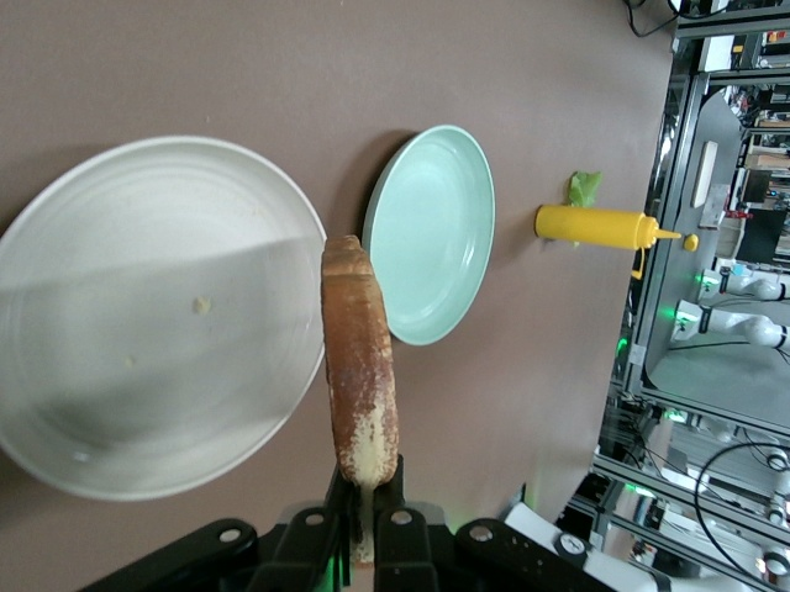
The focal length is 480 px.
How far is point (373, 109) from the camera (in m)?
0.374
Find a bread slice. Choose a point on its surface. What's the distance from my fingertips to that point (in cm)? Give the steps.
Where the fingertips would meet: at (369, 482), depth ≈ 16.4 cm
Bread slice: at (361, 370), depth ≈ 12.4 cm
Forward = object depth − fingertip depth = 12.4 − 16.4 = -4.0 cm
Right of the fingertips ≈ 0.0 cm
Down from the fingertips ≈ -4.4 cm
Straight-line distance = √(forward² + right² + down²) = √((-4.0)² + 0.0² + (-4.4)²) = 5.9 cm
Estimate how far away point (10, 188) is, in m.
0.209
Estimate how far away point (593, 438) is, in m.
1.365
